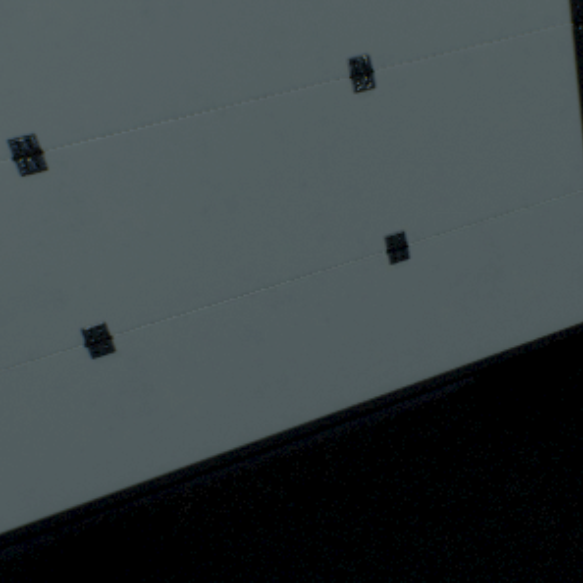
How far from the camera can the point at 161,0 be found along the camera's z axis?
5.19 ft

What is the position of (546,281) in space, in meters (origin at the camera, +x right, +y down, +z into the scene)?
(0.86, -0.03, 2.04)

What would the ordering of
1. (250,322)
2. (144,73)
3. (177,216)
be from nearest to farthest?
(144,73)
(177,216)
(250,322)

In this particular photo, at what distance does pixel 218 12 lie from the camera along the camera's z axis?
5.30 ft

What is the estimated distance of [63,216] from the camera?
167 cm

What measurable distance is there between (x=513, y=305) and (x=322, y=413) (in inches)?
28.4

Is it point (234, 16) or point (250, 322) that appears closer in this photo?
point (234, 16)

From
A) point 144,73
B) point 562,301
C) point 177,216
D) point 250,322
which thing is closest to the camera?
point 144,73

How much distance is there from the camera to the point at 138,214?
5.61ft

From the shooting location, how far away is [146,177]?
169cm

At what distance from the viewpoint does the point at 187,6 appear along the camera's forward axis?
1.60 meters

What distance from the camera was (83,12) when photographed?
5.10 ft

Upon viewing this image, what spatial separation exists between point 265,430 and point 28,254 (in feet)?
2.78

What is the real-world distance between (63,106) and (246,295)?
26.9 inches

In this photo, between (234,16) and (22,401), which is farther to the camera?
(22,401)

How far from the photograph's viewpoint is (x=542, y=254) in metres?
2.01

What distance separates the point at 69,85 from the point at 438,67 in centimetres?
100

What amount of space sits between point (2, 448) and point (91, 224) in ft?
2.20

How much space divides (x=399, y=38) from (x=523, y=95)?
435mm

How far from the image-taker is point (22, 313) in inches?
67.6

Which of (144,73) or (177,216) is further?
(177,216)

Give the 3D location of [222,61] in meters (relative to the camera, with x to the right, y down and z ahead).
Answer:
(-0.18, -0.60, 1.65)

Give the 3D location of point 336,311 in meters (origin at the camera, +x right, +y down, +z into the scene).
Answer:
(0.14, 0.06, 1.91)
